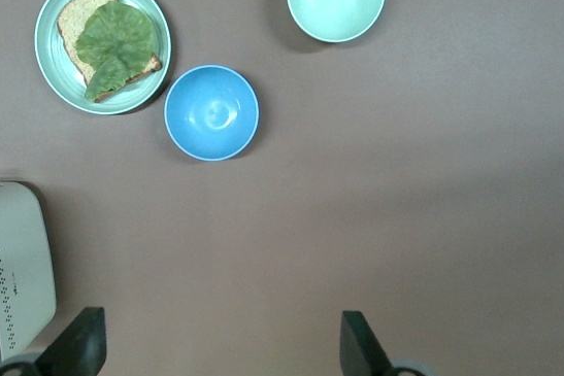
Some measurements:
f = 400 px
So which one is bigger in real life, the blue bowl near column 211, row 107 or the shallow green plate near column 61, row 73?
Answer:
The shallow green plate
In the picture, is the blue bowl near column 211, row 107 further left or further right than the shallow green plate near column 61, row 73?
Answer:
Right
